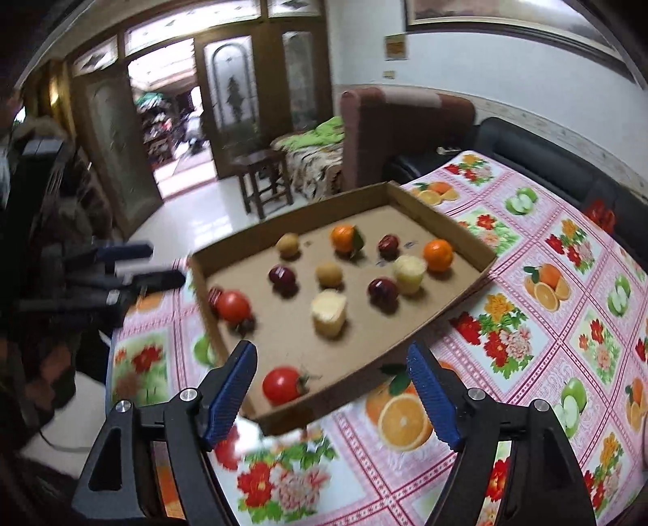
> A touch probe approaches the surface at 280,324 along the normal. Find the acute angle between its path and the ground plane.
Approx. 88 degrees
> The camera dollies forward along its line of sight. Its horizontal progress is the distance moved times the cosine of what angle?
Approx. 44 degrees
